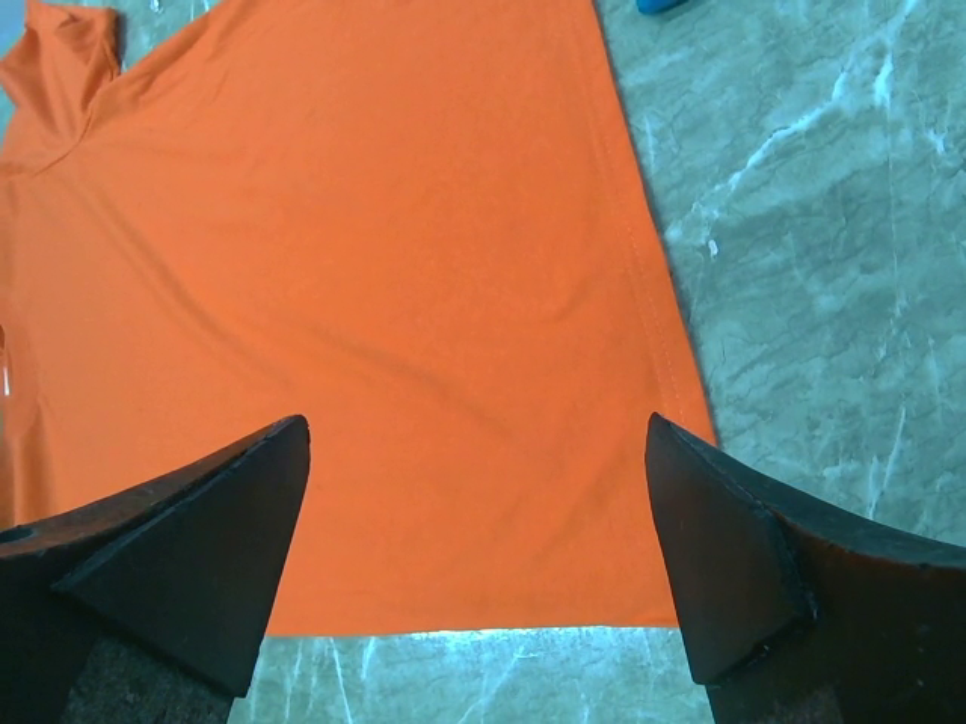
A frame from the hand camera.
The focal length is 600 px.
(1) Is the orange t-shirt at [356, 214] to the gripper's left or to its right?
Solution: left
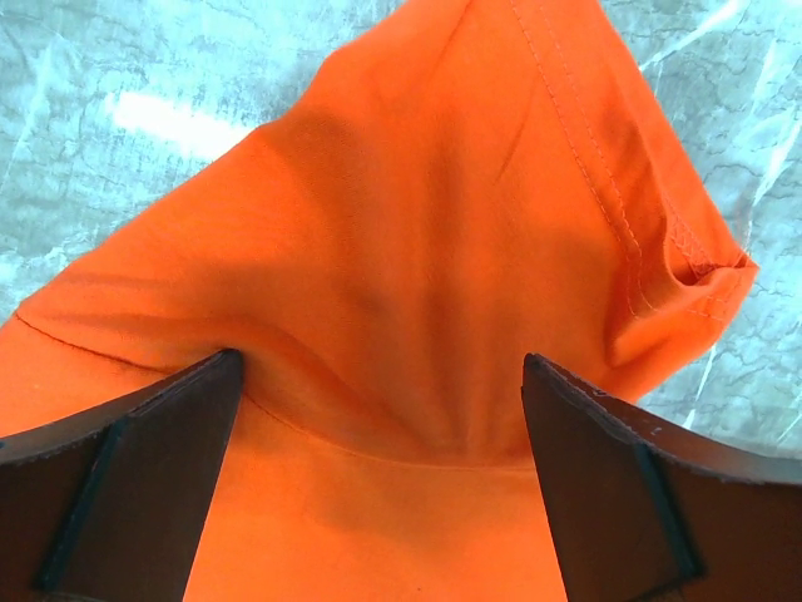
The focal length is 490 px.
(2) Is the cloth at [478, 197] to the gripper's left or to its right?
Solution: right
